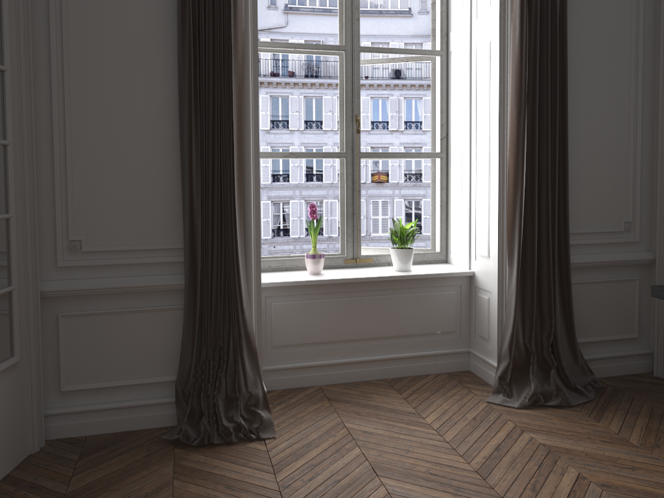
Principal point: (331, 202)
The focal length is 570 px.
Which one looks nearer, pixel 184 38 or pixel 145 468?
pixel 145 468

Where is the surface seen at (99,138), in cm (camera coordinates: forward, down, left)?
(297, -33, 120)

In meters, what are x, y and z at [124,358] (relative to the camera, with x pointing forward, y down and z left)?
(3.04, 0.83, 1.10)

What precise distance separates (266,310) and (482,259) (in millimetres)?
1440

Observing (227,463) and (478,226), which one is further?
(478,226)

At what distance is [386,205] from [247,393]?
4273mm

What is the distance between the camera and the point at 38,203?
2.91 metres

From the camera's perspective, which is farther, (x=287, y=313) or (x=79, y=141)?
(x=287, y=313)

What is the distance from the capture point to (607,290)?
3786mm

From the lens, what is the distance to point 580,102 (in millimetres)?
3680

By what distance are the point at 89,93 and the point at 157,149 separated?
43cm

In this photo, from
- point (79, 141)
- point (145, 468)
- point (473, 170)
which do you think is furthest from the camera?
point (473, 170)

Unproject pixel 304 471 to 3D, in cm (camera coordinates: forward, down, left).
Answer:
(261, 122, 13)

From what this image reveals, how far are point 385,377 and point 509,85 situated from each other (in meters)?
2.02

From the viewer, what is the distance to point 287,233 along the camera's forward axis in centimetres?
686

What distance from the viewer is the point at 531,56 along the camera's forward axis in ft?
11.3

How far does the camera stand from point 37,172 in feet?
9.52

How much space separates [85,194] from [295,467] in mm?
1706

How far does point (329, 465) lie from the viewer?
2663 mm

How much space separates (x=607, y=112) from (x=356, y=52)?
5.58 ft

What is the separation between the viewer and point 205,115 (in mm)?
3053

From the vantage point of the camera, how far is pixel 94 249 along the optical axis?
9.76 ft

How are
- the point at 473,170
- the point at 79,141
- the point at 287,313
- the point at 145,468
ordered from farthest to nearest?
the point at 473,170
the point at 287,313
the point at 79,141
the point at 145,468
